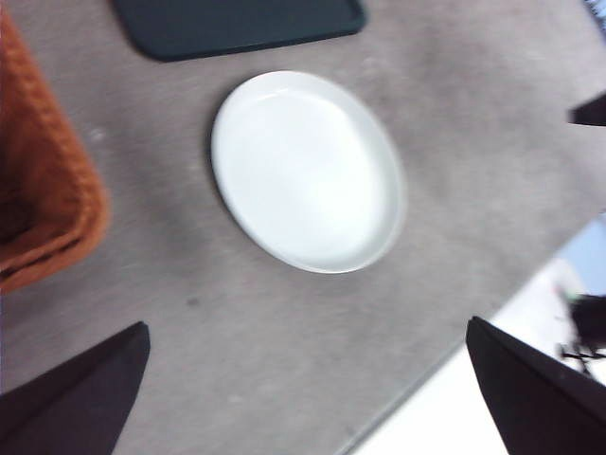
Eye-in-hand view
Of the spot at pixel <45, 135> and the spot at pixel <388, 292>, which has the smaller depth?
The spot at pixel <45, 135>.
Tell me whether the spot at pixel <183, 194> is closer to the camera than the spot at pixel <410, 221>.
Yes.
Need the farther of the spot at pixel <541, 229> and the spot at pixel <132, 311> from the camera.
The spot at pixel <541, 229>.
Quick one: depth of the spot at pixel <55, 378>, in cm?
~9.0 centimeters.
